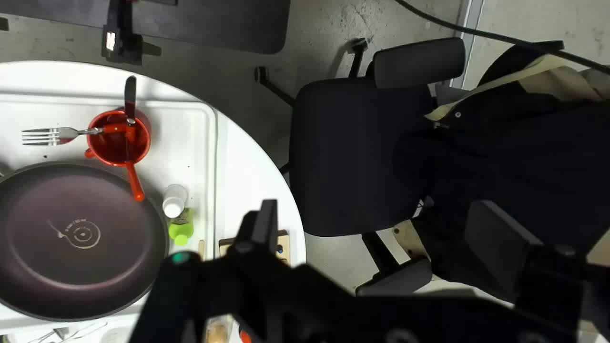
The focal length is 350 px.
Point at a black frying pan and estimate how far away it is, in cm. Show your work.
Position in the image: (81, 238)
Endpoints: (84, 166), (84, 319)
Apparent size = 319 − 166 = 153 px
Real size ≈ 28.4 cm
Distance = focal length × real size / apparent size = 350 × 28.4 / 153 = 65.0 cm
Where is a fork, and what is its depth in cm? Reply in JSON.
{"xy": [52, 135], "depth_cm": 52.3}
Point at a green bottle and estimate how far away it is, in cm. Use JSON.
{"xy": [183, 226], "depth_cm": 60.5}
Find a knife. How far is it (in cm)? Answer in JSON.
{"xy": [129, 93], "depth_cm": 48.9}
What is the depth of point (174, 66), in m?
1.292
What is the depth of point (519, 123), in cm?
70.7
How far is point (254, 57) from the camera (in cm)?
135.5
